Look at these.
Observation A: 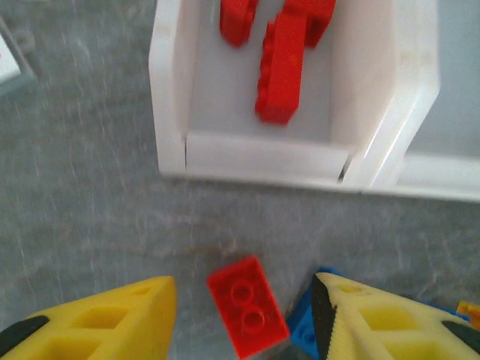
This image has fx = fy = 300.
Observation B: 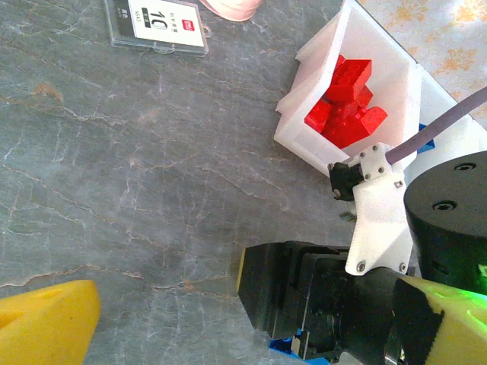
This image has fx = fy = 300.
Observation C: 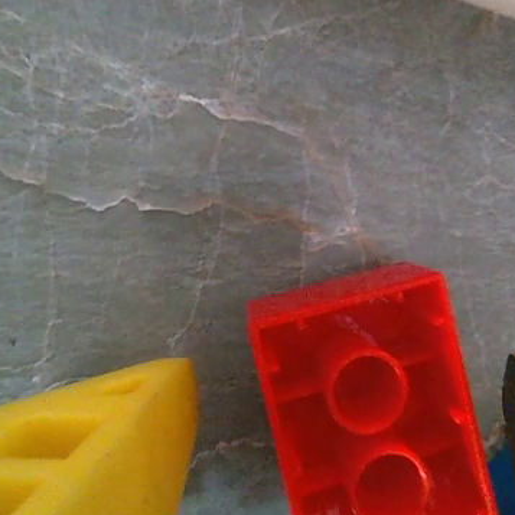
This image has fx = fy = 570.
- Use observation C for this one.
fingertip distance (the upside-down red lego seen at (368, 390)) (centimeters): 0.4
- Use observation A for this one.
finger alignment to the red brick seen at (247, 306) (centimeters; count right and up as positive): +0.5, -6.7
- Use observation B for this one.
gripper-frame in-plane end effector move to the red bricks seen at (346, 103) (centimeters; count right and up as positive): +11.6, +0.6
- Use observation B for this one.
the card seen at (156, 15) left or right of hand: left
